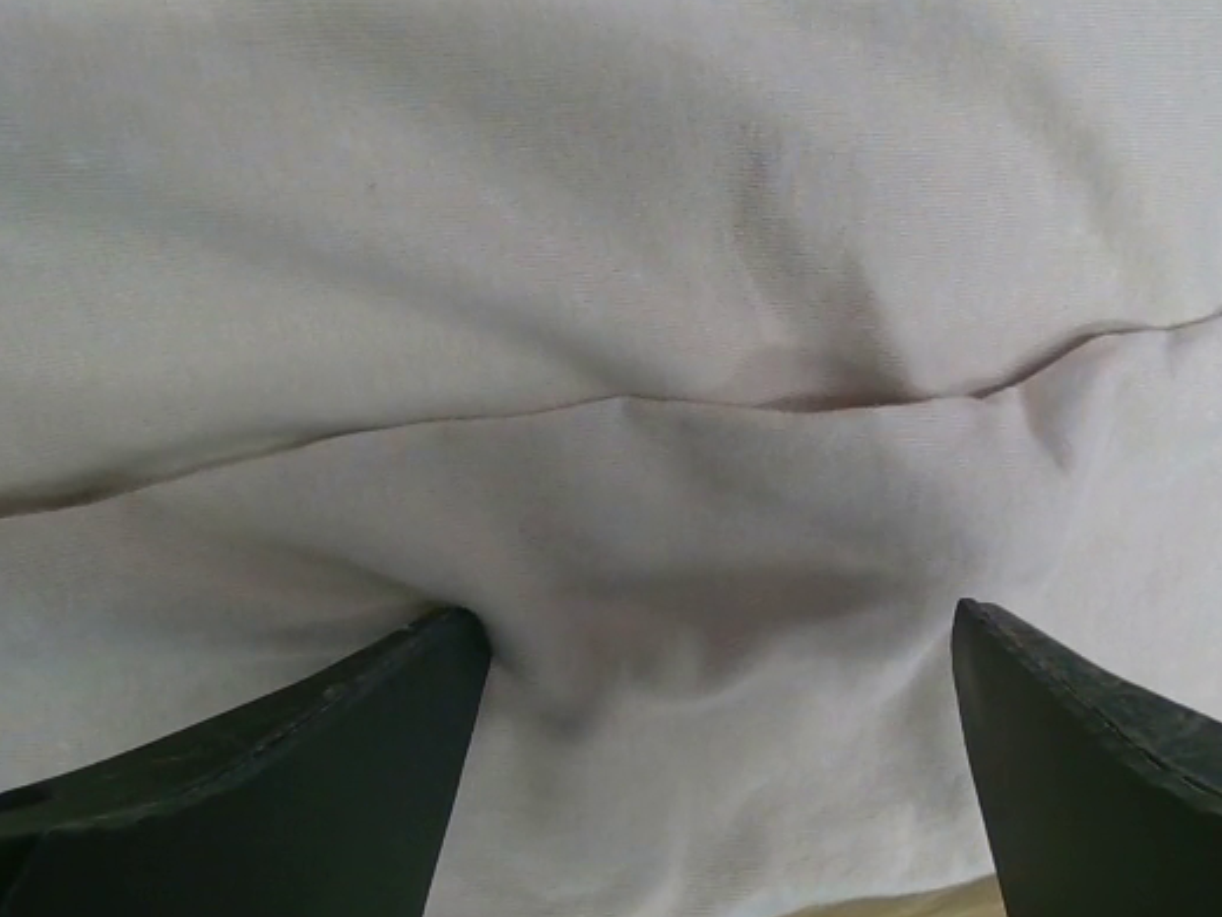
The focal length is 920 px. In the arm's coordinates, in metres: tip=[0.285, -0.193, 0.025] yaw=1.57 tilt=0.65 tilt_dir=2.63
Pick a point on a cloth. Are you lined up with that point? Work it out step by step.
Cloth: at (693, 313)
Spot straight below the gripper: (694, 594)
Offset right in the picture ~ 0.002 m
Offset up in the picture ~ 0.048 m
Picture right, in the arm's axes = (cos(yaw), sin(yaw)) = (cos(1.57), sin(1.57)) = (0.001, 1.000)
Picture up, in the arm's axes = (-sin(yaw), cos(yaw)) = (-1.000, 0.001)
Move = offset right * picture right + offset up * picture up = 0.002 * (0.001, 1.000) + 0.048 * (-1.000, 0.001) = (-0.048, 0.002) m
Target = tip + move = (0.285, -0.193) + (-0.048, 0.002) = (0.237, -0.191) m
Distance to move = sqrt((-0.048)**2 + 0.002**2) = 0.048 m
Lined up (within 0.02 m)? 0.048 >= 0.02, so no
